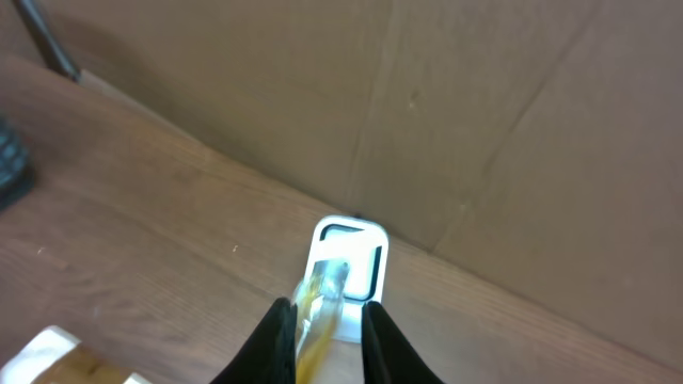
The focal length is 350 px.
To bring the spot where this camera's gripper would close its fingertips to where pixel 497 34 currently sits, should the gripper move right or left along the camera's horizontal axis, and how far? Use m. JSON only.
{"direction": "right", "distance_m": 0.127}

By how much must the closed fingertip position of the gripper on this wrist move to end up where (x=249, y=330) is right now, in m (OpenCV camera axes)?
(-0.105, 0.129, 0.310)

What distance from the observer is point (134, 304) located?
41.0 cm

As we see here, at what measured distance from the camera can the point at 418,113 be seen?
357 mm

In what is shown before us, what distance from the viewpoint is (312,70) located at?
38.8cm

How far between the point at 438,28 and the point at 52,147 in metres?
0.599

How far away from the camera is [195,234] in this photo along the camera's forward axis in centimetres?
47.7

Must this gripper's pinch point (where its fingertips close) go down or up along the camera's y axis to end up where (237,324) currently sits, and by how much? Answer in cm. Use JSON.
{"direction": "down", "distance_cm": 12.4}

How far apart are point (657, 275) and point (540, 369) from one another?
165 mm

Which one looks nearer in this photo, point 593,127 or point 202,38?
point 593,127

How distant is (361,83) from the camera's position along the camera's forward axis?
36.7 cm

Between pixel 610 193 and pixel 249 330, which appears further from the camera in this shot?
pixel 249 330

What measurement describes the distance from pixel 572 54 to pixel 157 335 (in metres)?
0.485

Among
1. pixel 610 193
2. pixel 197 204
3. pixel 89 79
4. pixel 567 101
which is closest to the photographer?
pixel 567 101

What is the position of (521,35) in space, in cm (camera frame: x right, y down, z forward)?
(14.1, -12.0, 26.5)

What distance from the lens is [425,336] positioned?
42.3cm

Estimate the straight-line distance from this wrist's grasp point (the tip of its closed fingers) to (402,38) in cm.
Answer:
28.3

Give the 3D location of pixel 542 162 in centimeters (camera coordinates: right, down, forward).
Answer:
(19.5, -2.7, 32.8)

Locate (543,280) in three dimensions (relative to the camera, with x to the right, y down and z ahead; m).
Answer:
(0.258, 0.112, 0.431)

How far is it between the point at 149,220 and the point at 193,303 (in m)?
0.145

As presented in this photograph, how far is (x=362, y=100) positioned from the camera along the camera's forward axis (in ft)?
1.250

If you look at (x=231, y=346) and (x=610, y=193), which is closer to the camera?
(x=610, y=193)

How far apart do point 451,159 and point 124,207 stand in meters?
0.449

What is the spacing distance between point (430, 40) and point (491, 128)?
0.102 metres

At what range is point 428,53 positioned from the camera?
0.311m

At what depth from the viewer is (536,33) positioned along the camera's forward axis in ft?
0.851

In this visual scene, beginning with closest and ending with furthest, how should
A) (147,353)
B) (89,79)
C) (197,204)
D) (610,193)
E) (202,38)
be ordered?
(610,193) → (147,353) → (202,38) → (197,204) → (89,79)
